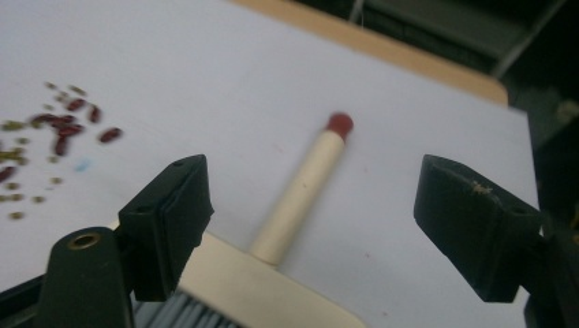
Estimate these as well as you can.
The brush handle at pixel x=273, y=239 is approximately 22 millimeters in width.
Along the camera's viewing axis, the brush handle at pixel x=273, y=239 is 192 millimeters out.
